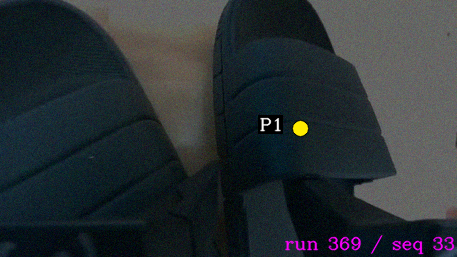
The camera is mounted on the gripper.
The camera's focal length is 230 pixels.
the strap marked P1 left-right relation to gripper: right
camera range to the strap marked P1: 9 centimetres
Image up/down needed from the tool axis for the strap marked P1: up
